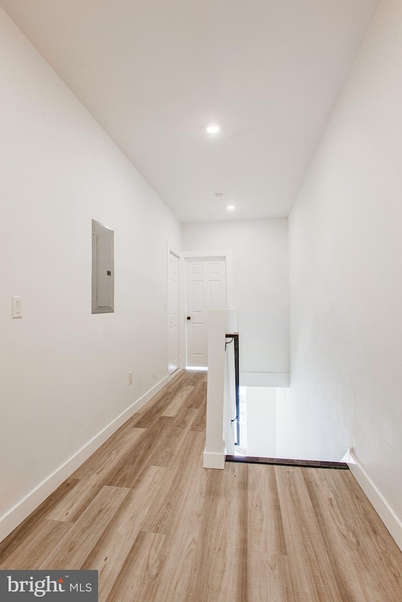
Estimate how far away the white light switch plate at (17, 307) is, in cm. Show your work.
Opposite edges: (17, 296), (16, 318)
Actual size: about 11.3 cm
Apparent size = sqrt((17 - 16)^2 + (318 - 296)^2) = 22 px
Focal length: about 310 px
Distance from the camera = focal length * actual size / apparent size = 310 * 11.3 / 22 = 159.2 cm
